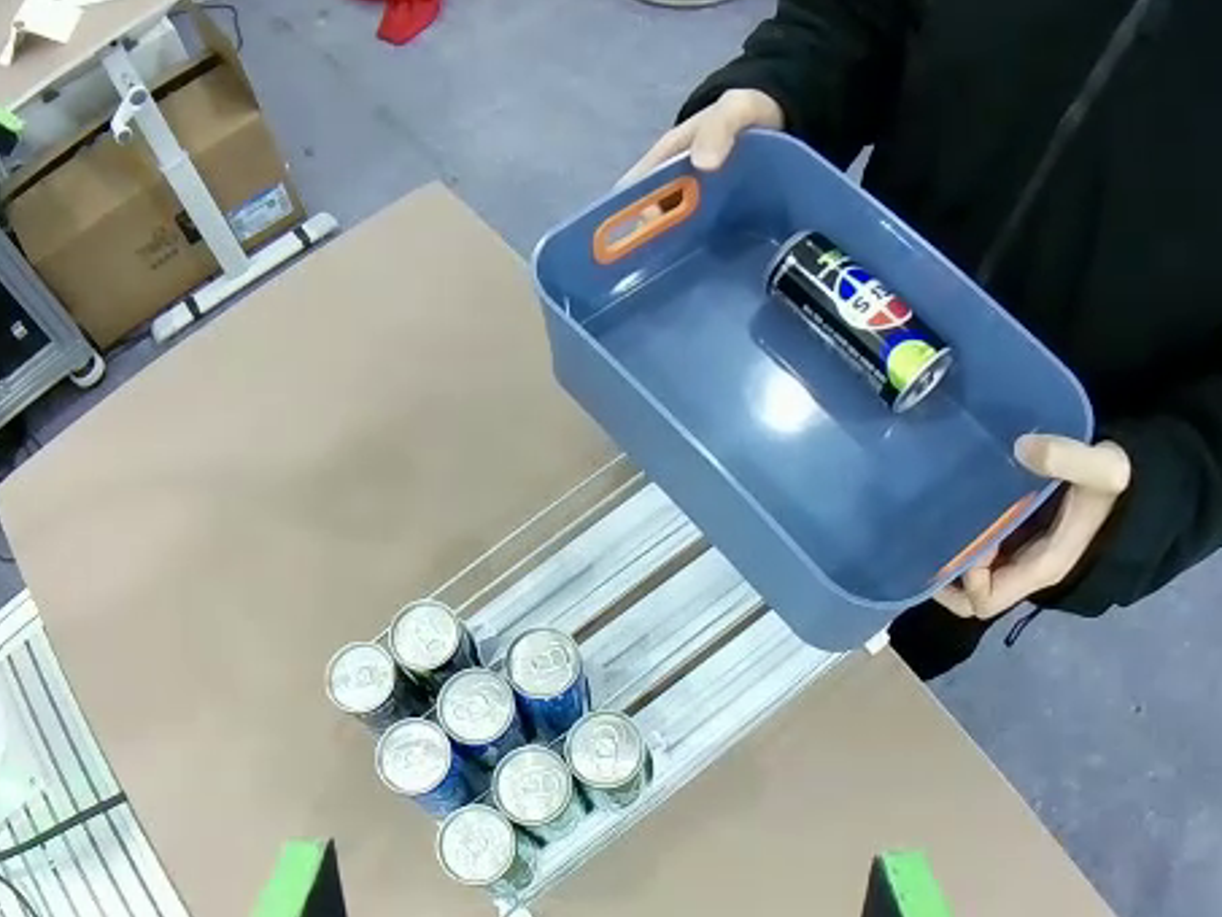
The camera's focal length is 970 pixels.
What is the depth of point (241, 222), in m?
1.994
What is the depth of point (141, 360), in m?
2.028
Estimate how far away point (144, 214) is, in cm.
180.2
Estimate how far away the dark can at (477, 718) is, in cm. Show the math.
True size ≈ 5.2 cm
Opposite edges: (453, 740), (511, 688)
Size in pixels = √((511 - 453)² + (740 - 688)²) = 78 px
Distance from the camera = focal length × true size / size in pixels = 970 × 5.2 / 78 = 64.7 cm
